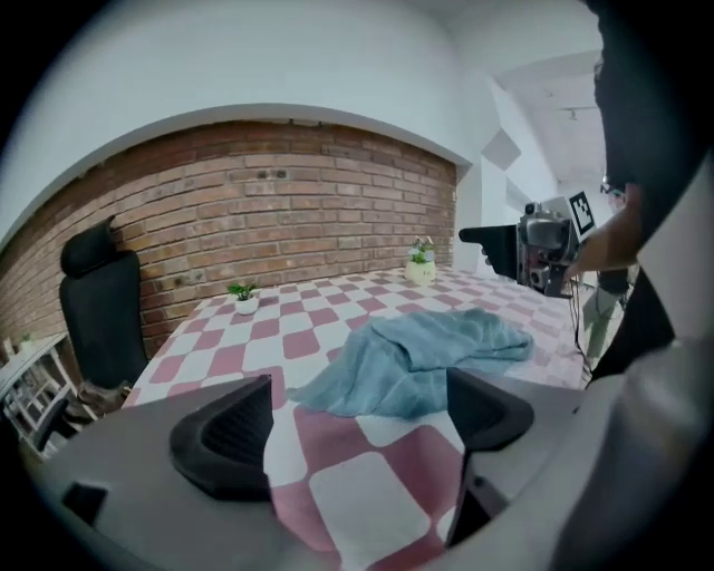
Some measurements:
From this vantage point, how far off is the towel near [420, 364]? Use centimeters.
19.7
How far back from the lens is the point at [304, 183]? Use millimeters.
596
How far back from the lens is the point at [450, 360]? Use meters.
0.203
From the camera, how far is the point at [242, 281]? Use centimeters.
59.2
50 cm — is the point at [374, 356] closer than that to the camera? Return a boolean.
true
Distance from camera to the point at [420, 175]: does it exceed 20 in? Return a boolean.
true
